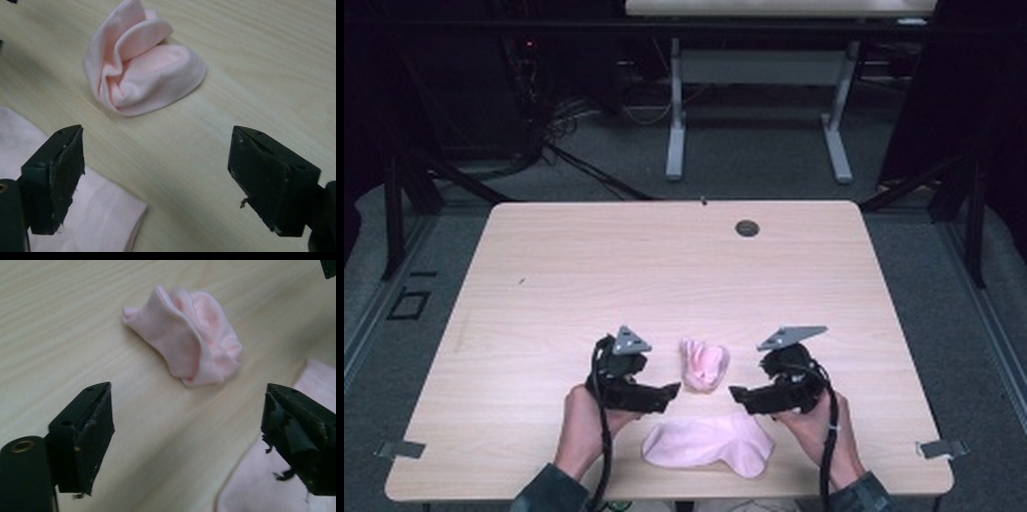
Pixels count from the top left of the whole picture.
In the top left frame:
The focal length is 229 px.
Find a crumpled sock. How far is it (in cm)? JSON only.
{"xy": [145, 67], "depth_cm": 17.4}
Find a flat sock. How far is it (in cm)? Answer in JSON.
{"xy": [3, 142], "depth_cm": 18.1}
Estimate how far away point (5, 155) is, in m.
0.176
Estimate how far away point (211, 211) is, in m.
0.144
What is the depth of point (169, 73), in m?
0.161
